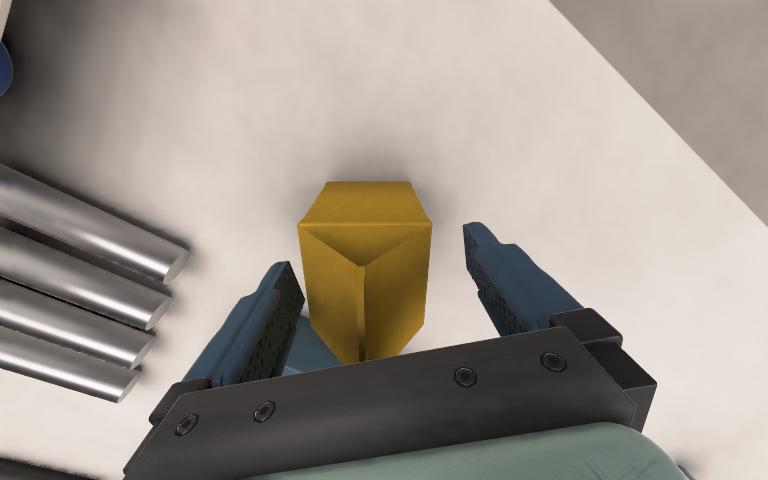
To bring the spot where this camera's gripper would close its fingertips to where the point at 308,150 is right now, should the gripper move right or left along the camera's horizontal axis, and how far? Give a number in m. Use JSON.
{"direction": "left", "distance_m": 0.048}

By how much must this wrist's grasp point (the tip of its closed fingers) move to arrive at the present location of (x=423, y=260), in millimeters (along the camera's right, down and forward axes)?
(20, -4, -30)

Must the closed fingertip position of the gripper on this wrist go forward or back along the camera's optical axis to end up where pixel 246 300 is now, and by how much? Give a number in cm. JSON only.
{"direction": "back", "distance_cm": 3.4}

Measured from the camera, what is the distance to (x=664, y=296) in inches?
9.62

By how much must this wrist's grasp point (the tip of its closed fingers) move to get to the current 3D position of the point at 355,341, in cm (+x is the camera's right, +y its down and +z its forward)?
(-0.8, 2.6, -4.8)

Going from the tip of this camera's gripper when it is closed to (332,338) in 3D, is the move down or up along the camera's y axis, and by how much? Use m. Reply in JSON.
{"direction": "down", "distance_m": 0.031}

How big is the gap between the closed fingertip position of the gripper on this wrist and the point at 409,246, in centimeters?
4.7

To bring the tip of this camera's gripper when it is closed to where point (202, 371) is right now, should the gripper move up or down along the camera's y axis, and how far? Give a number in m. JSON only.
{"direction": "down", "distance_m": 0.028}

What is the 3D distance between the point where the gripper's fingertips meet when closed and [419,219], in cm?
4.2

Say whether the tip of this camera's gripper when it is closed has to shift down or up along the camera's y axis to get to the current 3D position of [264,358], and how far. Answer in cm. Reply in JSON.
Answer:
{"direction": "down", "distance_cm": 3.3}

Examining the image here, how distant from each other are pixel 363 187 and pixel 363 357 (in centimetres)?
11.5

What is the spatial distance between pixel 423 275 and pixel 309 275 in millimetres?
52

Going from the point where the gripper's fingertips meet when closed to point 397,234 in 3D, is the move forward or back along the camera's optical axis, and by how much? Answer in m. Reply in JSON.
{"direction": "back", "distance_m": 0.037}

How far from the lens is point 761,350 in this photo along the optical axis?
0.28 meters

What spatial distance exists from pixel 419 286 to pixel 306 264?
0.173ft

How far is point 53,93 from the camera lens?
0.16m

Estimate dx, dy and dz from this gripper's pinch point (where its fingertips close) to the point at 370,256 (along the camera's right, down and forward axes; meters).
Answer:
(-0.003, -0.007, -0.043)

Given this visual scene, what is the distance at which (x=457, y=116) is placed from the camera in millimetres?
176

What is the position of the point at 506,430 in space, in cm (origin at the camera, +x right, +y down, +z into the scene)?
(2.1, 3.2, 4.7)

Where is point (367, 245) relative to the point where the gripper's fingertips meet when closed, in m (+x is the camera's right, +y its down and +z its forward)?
(-0.004, -0.011, -0.040)
